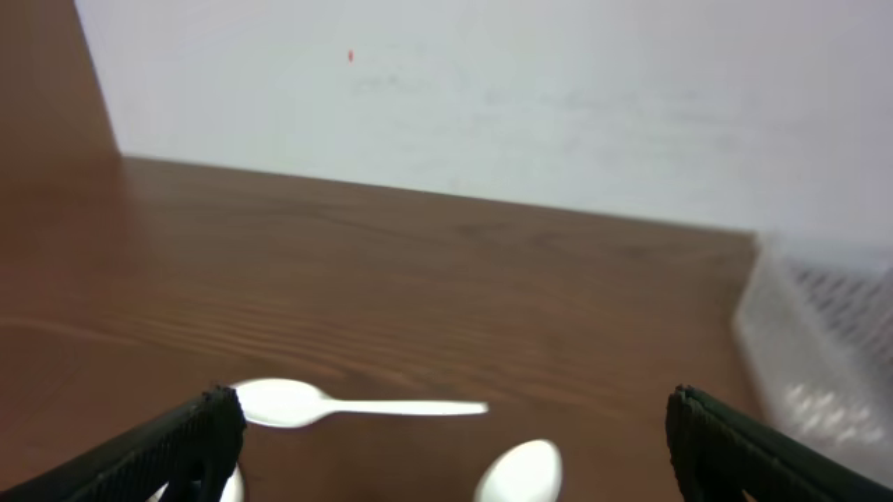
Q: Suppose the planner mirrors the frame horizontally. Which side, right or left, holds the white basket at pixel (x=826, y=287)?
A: left
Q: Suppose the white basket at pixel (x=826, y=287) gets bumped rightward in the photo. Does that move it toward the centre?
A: no
